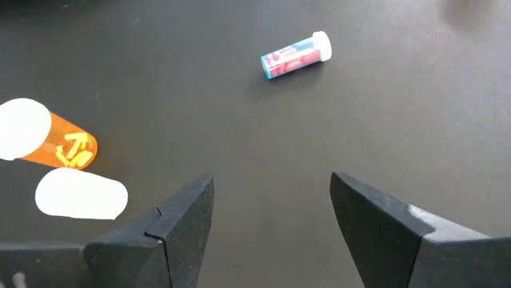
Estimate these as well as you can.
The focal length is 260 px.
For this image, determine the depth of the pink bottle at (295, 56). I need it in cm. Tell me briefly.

Relative to the camera, the pink bottle at (295, 56) sits at a depth of 24.1 centimeters.

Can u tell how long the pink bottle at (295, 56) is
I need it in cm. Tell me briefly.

The length of the pink bottle at (295, 56) is about 6.6 centimeters.

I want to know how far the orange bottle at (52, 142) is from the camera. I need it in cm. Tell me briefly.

Looking through the camera, the orange bottle at (52, 142) is about 19.6 centimeters away.

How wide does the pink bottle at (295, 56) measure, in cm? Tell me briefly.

The width of the pink bottle at (295, 56) is 2.2 centimeters.

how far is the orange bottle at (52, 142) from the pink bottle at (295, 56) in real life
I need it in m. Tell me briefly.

The distance from the pink bottle at (295, 56) to the orange bottle at (52, 142) is 0.214 meters.

